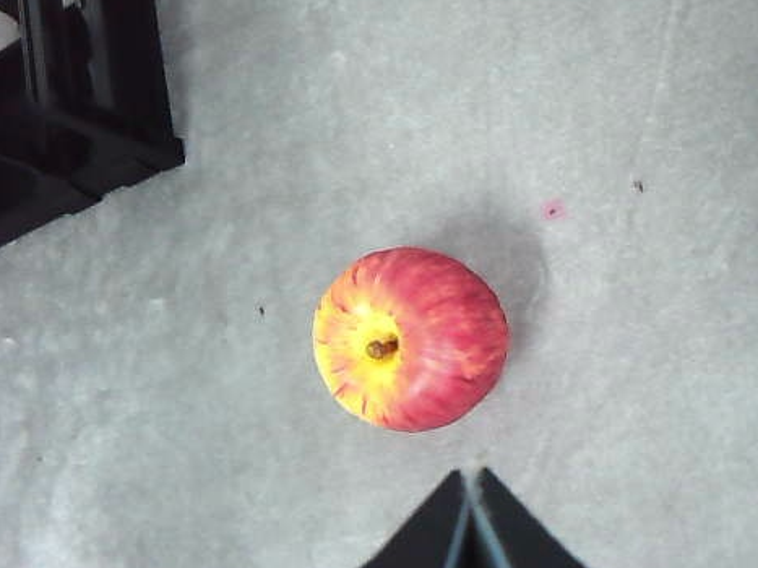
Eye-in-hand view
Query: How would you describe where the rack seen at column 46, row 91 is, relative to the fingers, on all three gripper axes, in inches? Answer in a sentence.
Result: The displacement from the fingertips to the rack seen at column 46, row 91 in the end-effector frame is 7.8 inches left, 2.3 inches up and 9.7 inches forward.
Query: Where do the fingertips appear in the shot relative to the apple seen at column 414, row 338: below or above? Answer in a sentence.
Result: The fingertips appear below the apple seen at column 414, row 338 in the shot.
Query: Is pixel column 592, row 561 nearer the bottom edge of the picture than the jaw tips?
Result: Yes.
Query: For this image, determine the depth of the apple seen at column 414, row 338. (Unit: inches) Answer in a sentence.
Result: The scene depth at the apple seen at column 414, row 338 is 10.5 inches.
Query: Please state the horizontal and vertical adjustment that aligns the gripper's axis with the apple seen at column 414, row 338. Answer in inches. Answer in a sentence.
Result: The alignment correction needed for the apple seen at column 414, row 338 in gripper coordinates is 0.8 inches left and 0.8 inches down.
